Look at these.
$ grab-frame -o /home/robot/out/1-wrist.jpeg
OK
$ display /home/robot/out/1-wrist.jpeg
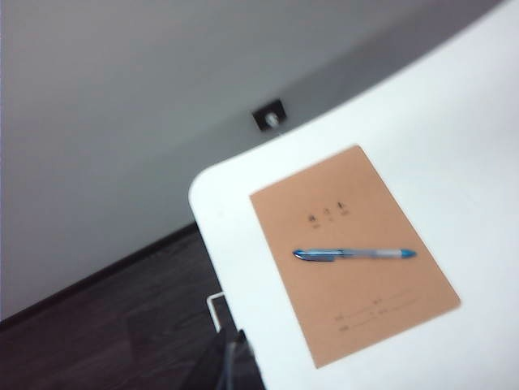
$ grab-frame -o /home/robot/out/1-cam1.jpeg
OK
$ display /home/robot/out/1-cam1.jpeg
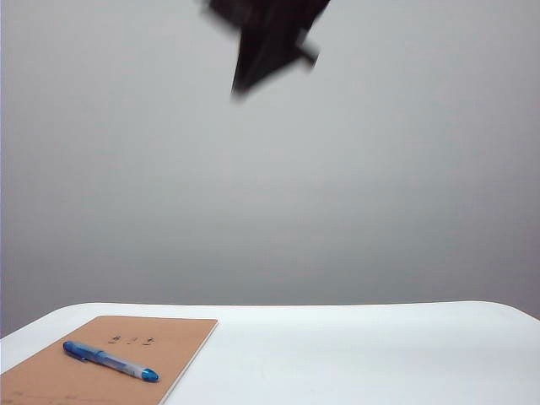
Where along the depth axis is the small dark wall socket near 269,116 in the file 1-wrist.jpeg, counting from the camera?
40.2in.
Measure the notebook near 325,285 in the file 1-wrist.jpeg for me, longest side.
9.8in.
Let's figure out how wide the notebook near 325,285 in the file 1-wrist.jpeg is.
6.9in.
